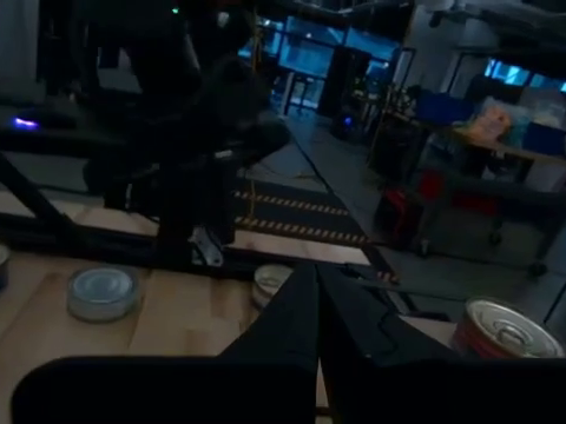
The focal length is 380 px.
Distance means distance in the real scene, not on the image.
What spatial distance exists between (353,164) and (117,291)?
4707 mm

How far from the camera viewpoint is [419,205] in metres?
3.386

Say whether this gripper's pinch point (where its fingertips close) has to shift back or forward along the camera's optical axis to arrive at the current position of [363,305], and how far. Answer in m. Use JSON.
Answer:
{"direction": "back", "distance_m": 0.033}

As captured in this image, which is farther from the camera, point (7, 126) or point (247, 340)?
point (7, 126)

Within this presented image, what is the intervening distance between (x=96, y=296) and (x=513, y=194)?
384.0 cm

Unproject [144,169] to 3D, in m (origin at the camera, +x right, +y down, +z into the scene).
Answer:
(-0.109, -0.034, 0.297)

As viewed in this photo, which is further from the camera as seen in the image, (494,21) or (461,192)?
(494,21)

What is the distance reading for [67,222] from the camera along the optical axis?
0.552 m

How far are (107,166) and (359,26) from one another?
5514 millimetres

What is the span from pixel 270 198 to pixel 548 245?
9.202 feet

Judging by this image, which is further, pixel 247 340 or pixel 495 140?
pixel 495 140

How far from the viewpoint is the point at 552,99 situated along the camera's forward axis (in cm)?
332.2

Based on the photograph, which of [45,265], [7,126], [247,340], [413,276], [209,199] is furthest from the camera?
[413,276]

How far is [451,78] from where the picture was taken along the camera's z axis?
5193 mm

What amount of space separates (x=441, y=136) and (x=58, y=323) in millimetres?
3594

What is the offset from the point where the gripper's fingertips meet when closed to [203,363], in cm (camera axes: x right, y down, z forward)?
(-1.6, -0.5, -7.5)

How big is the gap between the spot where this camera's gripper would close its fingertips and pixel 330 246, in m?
0.742

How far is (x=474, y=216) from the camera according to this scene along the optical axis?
373.8cm

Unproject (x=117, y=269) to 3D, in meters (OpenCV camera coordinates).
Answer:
(-0.232, 0.080, 0.529)

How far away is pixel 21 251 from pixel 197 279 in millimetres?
264

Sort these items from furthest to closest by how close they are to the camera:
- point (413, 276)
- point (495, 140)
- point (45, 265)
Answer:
point (495, 140), point (413, 276), point (45, 265)

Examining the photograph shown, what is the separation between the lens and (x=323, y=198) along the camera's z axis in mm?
3789

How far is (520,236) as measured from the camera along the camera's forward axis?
3.806m

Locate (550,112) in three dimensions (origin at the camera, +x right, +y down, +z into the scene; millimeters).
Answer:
(2289, -854, 3271)

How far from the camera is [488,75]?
5.018 m

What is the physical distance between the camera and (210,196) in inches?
13.37

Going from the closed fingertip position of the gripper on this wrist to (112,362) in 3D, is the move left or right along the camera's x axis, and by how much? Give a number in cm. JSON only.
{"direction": "left", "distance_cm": 2.4}
